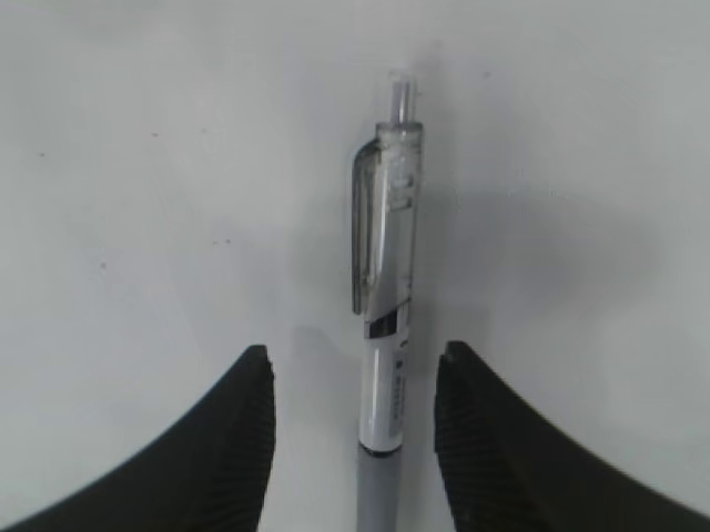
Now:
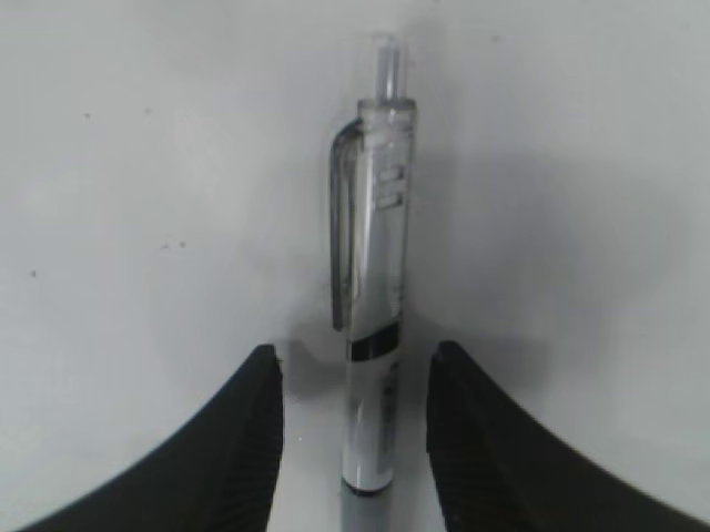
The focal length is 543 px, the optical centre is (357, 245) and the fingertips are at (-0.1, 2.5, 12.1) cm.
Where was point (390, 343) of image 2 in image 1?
[401, 323]
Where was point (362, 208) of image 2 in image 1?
[378, 210]
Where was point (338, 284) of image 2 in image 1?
[358, 275]
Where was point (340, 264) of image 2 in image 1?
[359, 257]
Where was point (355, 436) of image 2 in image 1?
[370, 403]
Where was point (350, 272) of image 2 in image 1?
[367, 264]
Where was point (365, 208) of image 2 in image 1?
[381, 210]
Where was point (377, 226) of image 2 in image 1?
[391, 225]
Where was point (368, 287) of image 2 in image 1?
[383, 276]
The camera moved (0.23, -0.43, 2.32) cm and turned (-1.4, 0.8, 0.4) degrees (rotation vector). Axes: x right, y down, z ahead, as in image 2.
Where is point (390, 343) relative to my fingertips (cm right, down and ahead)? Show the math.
In image 1: (401, 323)
Lens distortion: small
With the camera's turn undone = (401, 323) rotated by (1.4, -0.8, -0.4) degrees = (394, 309)
Disparity in y = 309 − 343 = -34 px
Pixels from centre = 309 − 245 = 64 px
Depth = (focal length × move down − pixels from centre × move ahead) / disparity = (543 × (-0.43) − 64 × 2.32) / (-34) = (-233.49 − 148.48) / (-34) = -381.97 / (-34) = 11.2 cm
Right of the camera = (x − centre x) × depth / focal length = (390 − 357) × 11.2 / 543 = 0.7 cm
Down from the camera = (y − centre y) × depth / focal length = (343 − 245) × 11.2 / 543 = 2.0 cm
From the fingertips = (right, down, depth) − fingertips = (0.7, 2.0, 11.2) − (-0.1, 2.5, 12.1) = (0.8, -0.5, -0.9) cm
Is that point where the fingertips would close? yes
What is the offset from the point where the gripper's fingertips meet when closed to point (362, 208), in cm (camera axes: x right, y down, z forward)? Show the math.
In image 1: (378, 210)
Lens distortion: small, but the point shifts too little to triangulate reliably
Estimated depth ≈ 10.2 cm
Right of the camera = (x − centre x) × depth / focal length = (362 − 357) × 10.2 / 543 = 0.1 cm
Down from the camera = (y − centre y) × depth / focal length = (208 − 245) × 10.2 / 543 = -0.7 cm
From the fingertips = (right, down, depth) − fingertips = (0.1, -0.7, 10.2) − (-0.1, 2.5, 12.1) = (0.2, -3.2, -1.9) cm
Is that point where the fingertips would close? no
